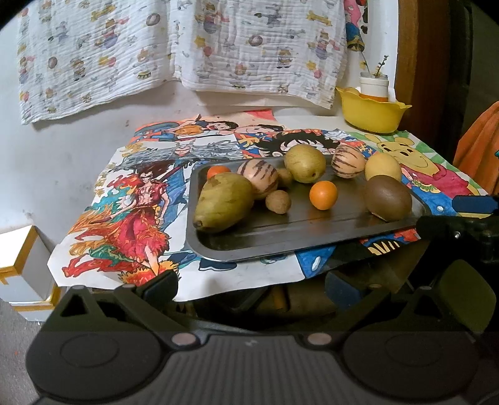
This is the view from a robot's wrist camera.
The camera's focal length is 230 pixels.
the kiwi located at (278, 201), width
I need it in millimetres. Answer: 29 millimetres
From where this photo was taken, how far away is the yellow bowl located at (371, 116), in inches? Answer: 19.5 inches
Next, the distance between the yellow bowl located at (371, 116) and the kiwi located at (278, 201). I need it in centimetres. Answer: 44.1 centimetres
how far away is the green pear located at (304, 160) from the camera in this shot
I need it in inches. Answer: 11.5 inches
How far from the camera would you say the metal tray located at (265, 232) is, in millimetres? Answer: 243 millimetres
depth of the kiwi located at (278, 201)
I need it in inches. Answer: 10.0 inches
